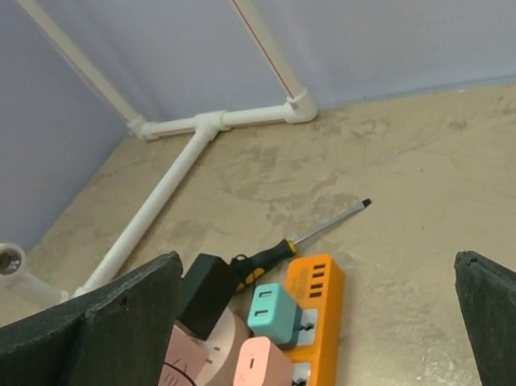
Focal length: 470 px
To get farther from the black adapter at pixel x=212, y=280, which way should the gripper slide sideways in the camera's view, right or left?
right
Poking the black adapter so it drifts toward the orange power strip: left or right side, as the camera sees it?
left
